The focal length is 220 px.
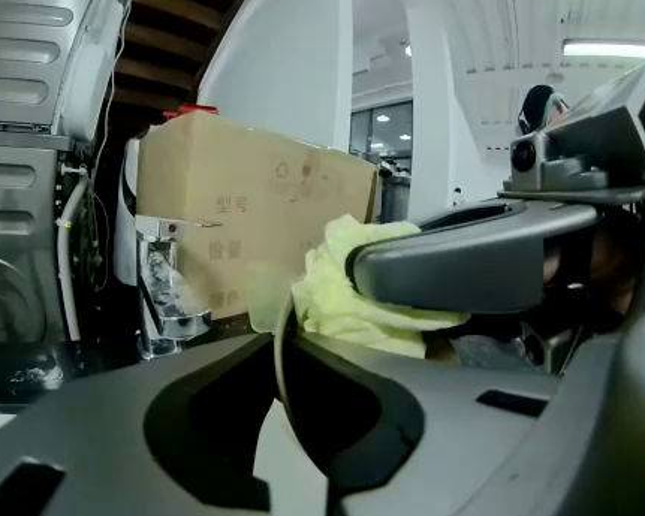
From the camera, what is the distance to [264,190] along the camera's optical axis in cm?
35.7

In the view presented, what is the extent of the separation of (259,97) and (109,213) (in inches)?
43.34

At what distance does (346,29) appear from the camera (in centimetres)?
66.0

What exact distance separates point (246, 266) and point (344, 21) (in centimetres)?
105.5

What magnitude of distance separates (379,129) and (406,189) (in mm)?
3661

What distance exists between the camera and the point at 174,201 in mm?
285

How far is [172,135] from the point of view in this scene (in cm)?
27.2

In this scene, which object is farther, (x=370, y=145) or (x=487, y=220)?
(x=370, y=145)

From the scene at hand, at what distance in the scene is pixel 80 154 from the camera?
0.33 m

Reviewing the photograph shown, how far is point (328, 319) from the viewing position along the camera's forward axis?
0.10 metres

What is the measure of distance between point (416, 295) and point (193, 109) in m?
0.62

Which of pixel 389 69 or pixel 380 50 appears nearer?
pixel 380 50

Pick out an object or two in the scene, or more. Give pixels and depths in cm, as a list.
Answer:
- bowl (280,350): 10.1 cm

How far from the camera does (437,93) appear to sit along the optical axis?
116.6 centimetres

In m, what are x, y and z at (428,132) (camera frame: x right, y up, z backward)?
(0.706, 0.762, -1.265)

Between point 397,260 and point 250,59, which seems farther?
point 250,59

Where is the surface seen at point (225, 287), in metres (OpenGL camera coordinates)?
(-0.162, -0.055, -0.363)

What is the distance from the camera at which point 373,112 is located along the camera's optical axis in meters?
4.47
